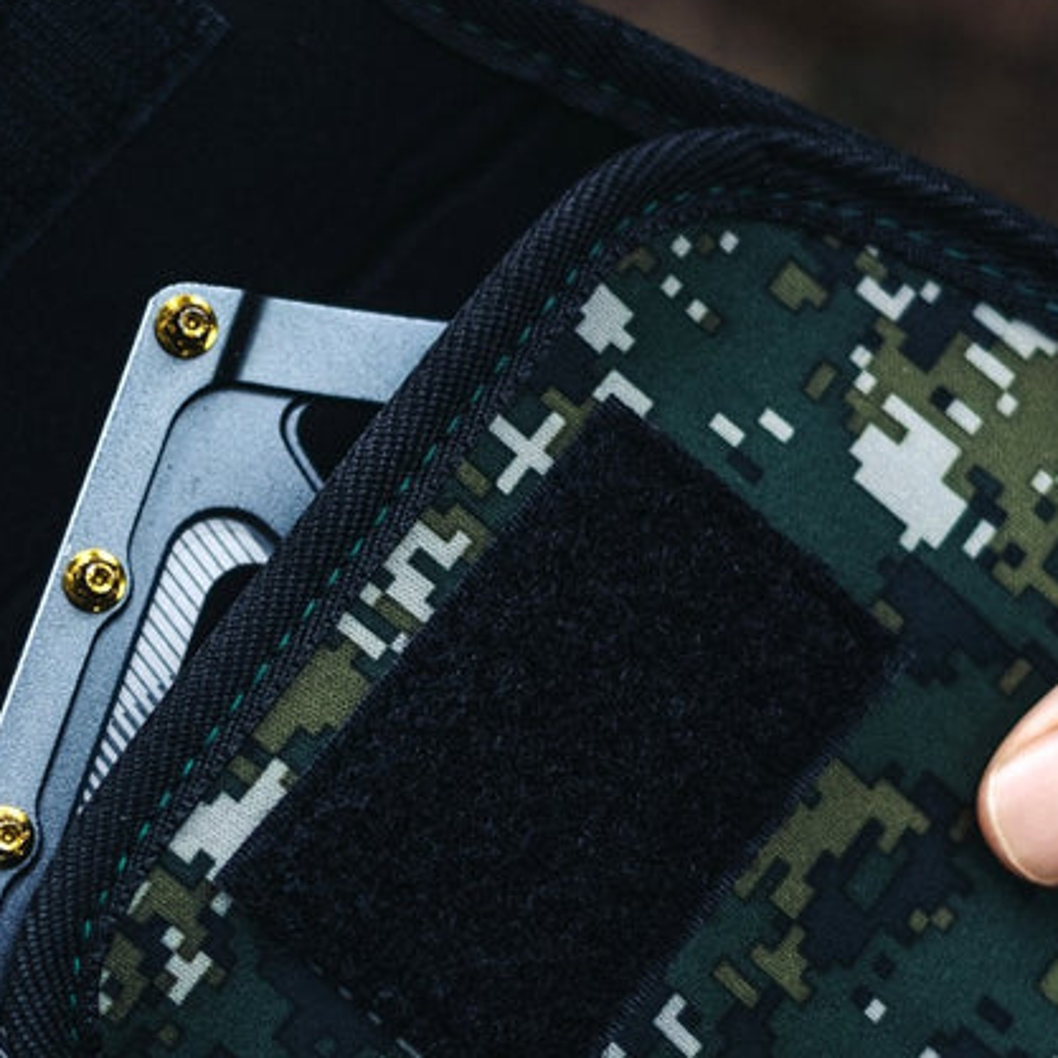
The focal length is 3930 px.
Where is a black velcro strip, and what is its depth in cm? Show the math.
Pixel: (564, 767)
Edges: (376, 1013), (754, 511)
Apparent size = √((754 − 376)² + (1013 − 511)²) = 628 px
Actual size ≈ 6.2 cm
Depth = focal length × actual size / apparent size = 3930 × 6.2 / 628 = 38.8 cm
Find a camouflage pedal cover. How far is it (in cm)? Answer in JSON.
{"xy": [739, 904], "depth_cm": 39.3}
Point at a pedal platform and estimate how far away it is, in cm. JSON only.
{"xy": [100, 678], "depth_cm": 40.1}
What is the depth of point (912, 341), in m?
0.41
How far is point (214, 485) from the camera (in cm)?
40.5
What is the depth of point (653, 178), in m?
0.40
